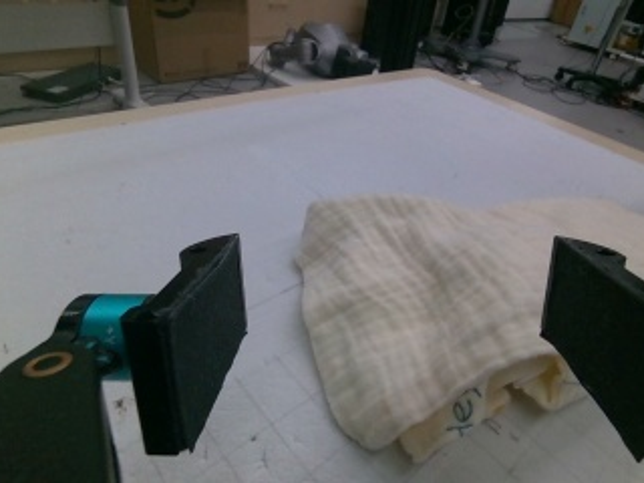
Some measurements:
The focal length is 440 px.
What's the depth of the cloth near column 429, row 310 in this frame?
A: 1347 mm
B: 177 mm
C: 685 mm
D: 348 mm
B: 177 mm
What's the depth of the spot at column 618, row 369 in this frame?
A: 42 mm
B: 14 mm
C: 73 mm
D: 25 mm
C: 73 mm
distance from camera to the spot at column 371, row 89?
A: 506 mm
B: 960 mm
C: 266 mm
A: 506 mm
